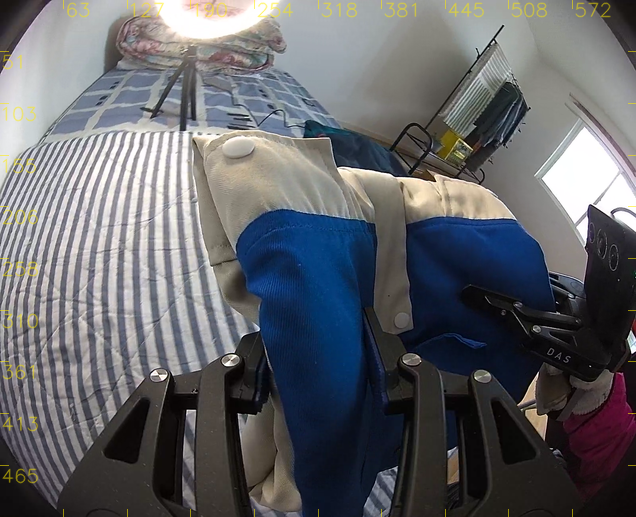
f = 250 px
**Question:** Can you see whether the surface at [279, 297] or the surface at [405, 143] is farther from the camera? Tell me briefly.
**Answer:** The surface at [405, 143], it's more distant.

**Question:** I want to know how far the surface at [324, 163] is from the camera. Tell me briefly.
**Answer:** That's 130 millimetres.

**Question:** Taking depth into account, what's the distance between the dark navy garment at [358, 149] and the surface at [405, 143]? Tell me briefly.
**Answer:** 1896 millimetres or so.

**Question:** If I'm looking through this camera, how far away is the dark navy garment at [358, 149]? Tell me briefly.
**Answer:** The dark navy garment at [358, 149] sits about 534 millimetres away.

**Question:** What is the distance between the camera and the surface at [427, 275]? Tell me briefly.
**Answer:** About 179 millimetres.

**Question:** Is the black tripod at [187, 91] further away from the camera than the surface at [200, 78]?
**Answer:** No.

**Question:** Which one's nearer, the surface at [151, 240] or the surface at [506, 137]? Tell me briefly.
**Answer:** It's the surface at [151, 240].

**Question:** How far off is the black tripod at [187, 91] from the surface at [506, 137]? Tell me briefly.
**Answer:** roughly 2664 millimetres

